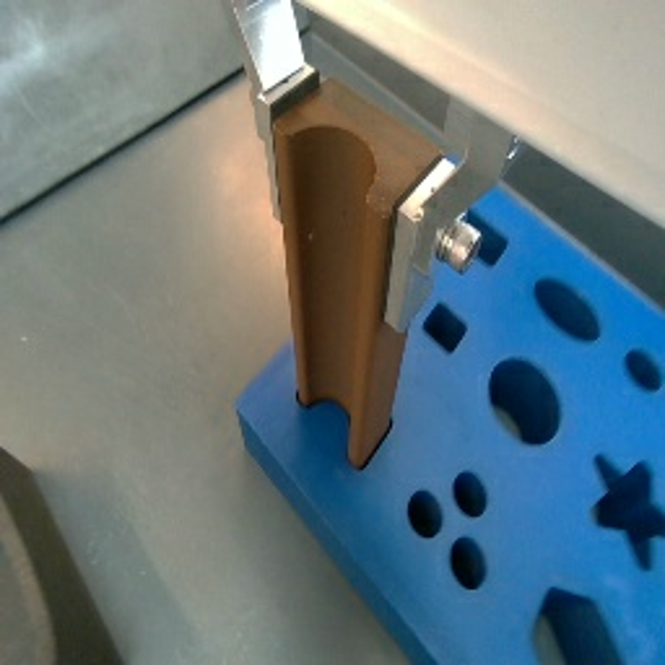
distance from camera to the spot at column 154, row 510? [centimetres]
25.1 centimetres
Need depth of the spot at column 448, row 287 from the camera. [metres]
0.270 metres
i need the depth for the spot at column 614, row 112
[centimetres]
6.2 centimetres
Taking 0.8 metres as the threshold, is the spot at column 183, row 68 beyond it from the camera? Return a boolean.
False
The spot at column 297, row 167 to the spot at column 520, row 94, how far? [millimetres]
73 millimetres
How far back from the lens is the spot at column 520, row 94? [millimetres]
71 millimetres
